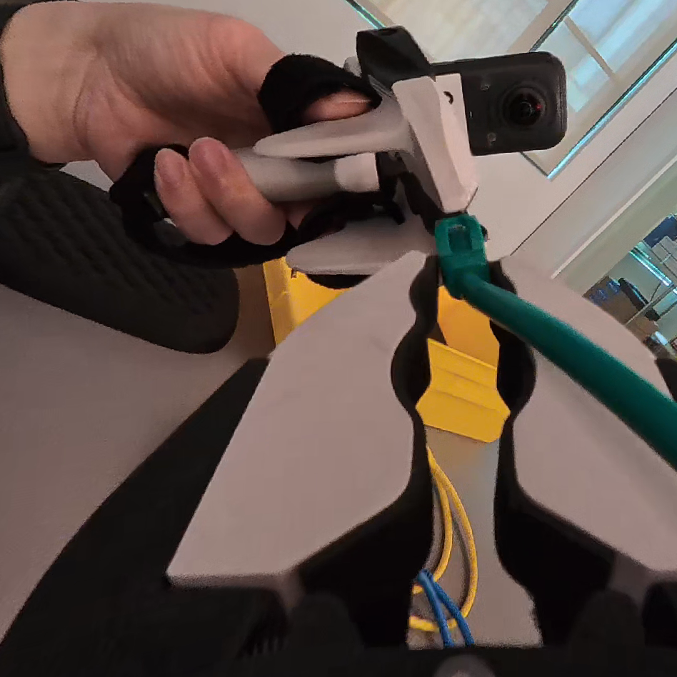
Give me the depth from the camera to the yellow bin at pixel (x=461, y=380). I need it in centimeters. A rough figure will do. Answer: 51 cm
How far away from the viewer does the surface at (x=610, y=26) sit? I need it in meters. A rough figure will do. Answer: 2.89 m
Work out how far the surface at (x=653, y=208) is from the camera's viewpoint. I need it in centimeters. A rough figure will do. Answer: 337 cm
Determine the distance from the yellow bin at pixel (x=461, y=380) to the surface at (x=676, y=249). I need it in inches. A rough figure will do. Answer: 143 in
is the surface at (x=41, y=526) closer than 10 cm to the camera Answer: no
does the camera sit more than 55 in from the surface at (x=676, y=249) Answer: yes
